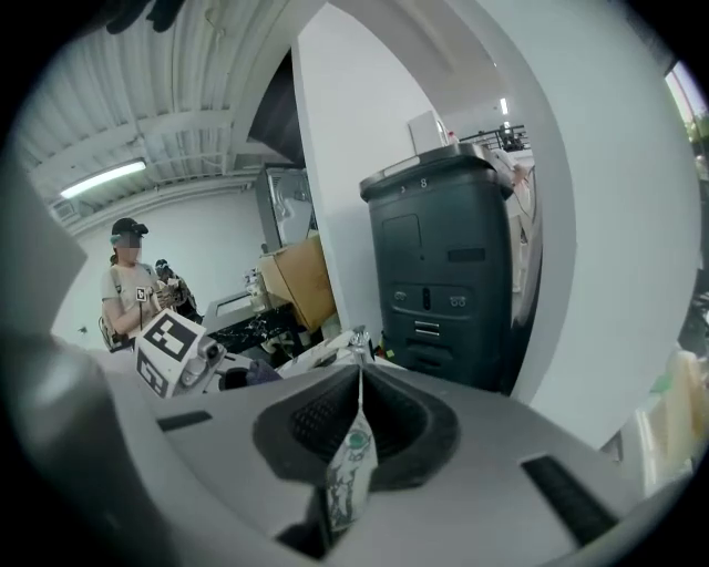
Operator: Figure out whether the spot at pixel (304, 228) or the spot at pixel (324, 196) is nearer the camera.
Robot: The nearer to the camera, of the spot at pixel (324, 196) and the spot at pixel (304, 228), is the spot at pixel (324, 196).
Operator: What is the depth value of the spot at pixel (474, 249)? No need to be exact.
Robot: From the viewpoint of this photo, the spot at pixel (474, 249) is 0.44 m away.
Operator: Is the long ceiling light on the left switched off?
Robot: No, the ceiling light on the left is lit.
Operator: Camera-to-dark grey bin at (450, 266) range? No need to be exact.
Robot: The estimated depth of the dark grey bin at (450, 266) from the camera is 0.50 m.
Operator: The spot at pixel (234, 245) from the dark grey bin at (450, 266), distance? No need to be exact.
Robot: The distance from the spot at pixel (234, 245) to the dark grey bin at (450, 266) is 3.33 m.
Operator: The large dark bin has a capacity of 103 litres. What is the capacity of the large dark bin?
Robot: The large dark bin has a capacity of 103 litres.
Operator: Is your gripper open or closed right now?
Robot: It looks closed, with its fingers pinched around a thin, crinkled wrapper-like item.
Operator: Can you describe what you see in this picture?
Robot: A wide-angle view from my gripper shows a thin, shiny wrapper-like item between the fingers, a large dark bin by a white wall, a cardboard box, and people in caps standing in a white room with a ribbed ceiling.
